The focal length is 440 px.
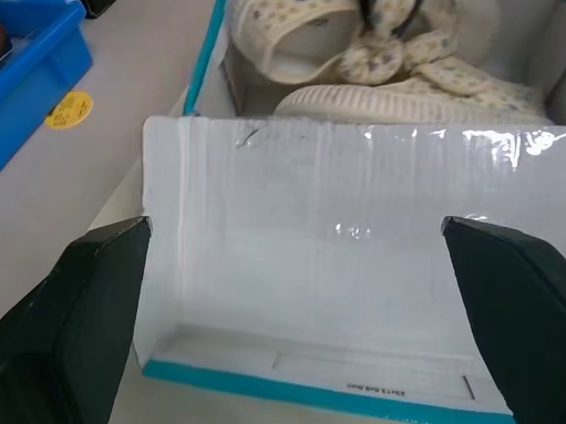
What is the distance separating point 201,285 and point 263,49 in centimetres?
14.2

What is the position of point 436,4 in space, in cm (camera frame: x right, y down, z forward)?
(9.4, -12.7, 26.8)

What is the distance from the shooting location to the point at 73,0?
381 millimetres

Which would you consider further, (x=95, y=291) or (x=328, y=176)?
(x=328, y=176)

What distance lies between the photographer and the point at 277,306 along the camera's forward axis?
22.5cm

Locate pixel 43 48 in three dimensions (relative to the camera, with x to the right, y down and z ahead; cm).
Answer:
(-19.5, -13.4, 34.4)

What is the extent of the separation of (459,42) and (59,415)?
0.30 metres

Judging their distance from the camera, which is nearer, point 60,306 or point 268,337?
point 60,306

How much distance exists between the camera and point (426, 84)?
0.25 metres

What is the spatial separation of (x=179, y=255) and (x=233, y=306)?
39 millimetres

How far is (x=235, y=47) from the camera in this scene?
290 millimetres

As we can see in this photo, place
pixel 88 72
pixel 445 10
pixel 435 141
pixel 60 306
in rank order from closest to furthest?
pixel 60 306 < pixel 435 141 < pixel 445 10 < pixel 88 72

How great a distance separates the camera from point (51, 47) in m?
0.35

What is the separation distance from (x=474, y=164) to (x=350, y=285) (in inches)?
3.16

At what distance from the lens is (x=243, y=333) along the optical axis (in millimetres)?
230

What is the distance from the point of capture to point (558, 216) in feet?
0.65

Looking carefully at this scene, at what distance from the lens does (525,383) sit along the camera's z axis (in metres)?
0.07

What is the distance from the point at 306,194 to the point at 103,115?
240mm

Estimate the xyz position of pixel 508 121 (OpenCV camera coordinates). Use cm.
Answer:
(11.8, -4.8, 23.3)

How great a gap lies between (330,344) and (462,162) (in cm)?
10.8

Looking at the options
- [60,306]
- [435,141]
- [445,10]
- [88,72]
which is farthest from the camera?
[88,72]

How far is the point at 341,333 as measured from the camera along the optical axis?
21.9 centimetres

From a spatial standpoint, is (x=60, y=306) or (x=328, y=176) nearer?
(x=60, y=306)
